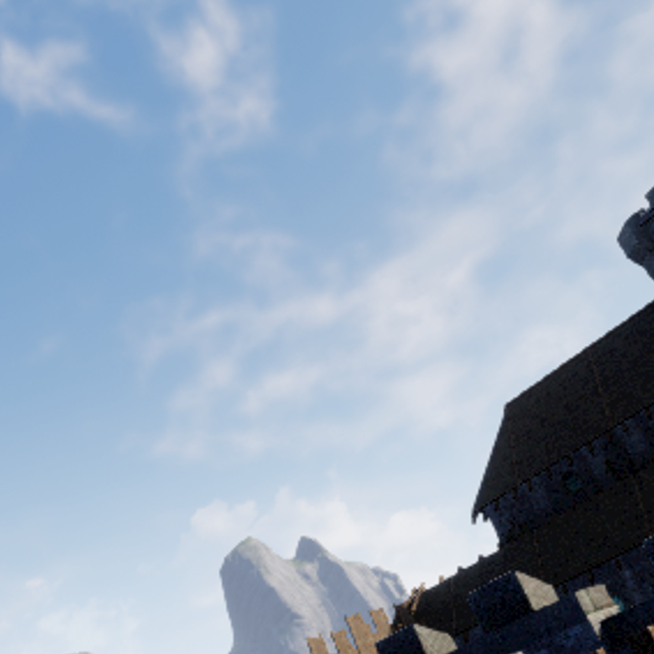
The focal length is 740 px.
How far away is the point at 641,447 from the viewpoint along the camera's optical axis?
3652 cm

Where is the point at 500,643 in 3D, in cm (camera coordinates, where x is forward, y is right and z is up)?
(1405, 352, -645)

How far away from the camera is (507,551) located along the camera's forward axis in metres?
38.8

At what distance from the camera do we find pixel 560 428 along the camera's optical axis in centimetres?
4036

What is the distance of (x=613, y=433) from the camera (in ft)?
124

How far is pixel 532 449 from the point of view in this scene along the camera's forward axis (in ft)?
135

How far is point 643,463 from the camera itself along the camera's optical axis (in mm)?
36304

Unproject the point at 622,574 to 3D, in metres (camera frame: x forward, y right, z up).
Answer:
(32.81, 13.74, -11.60)

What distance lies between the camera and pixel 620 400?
38.0m

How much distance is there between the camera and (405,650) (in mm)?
16250

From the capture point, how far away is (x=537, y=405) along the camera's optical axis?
43.2 meters
